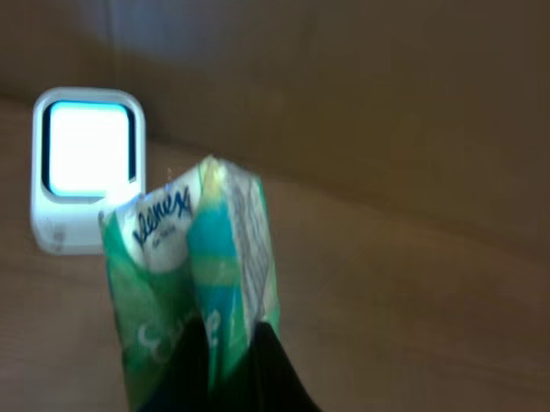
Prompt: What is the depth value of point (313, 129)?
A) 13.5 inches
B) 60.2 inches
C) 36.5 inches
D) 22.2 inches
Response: A

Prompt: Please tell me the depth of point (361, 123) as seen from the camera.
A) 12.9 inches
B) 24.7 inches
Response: A

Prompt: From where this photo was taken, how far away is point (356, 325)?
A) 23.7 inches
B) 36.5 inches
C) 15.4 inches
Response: C

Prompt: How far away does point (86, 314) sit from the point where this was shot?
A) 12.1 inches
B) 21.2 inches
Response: A

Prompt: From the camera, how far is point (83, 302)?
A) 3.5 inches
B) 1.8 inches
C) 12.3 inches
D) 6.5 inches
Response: C

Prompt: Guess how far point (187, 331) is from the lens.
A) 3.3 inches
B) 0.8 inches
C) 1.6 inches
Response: A

